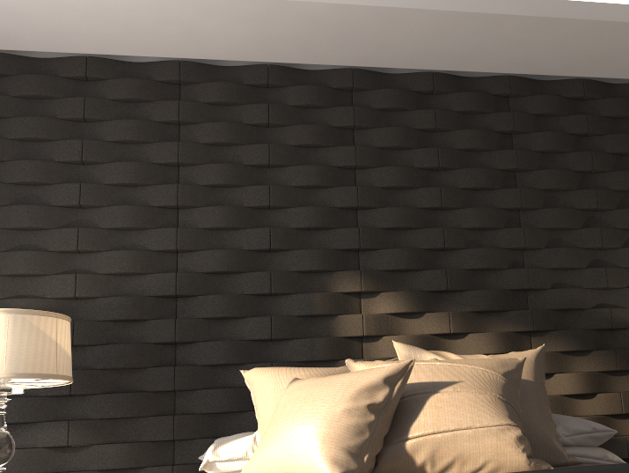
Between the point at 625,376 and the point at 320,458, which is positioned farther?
the point at 625,376

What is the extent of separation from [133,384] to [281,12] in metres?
1.66

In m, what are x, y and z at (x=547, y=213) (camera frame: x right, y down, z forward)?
(1.13, -0.11, 3.66)

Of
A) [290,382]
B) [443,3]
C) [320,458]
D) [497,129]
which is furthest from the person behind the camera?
[497,129]

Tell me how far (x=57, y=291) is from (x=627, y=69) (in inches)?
113

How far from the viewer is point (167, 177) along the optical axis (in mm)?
3572

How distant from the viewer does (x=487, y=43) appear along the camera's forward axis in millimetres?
3525

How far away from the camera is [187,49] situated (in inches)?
142

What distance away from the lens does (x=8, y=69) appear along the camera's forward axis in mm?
3608

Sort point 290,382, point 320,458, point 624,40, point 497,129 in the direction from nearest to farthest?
point 320,458
point 290,382
point 624,40
point 497,129

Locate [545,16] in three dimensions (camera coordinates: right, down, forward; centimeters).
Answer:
(101, -96, 329)

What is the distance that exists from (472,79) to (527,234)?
841mm

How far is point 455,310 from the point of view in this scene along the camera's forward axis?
3.53 meters

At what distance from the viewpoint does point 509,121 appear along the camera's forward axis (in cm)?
376

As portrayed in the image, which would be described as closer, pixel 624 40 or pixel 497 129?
pixel 624 40

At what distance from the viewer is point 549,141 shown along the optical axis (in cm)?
374

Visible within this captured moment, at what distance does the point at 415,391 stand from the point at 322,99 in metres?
1.72

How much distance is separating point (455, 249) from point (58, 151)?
1814 millimetres

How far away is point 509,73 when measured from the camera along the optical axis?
3922mm

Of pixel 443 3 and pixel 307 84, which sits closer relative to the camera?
pixel 443 3

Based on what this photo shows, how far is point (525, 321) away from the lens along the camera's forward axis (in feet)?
11.5

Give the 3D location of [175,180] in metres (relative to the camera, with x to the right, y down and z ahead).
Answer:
(-0.61, -0.25, 3.58)

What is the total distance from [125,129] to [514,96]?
187 centimetres
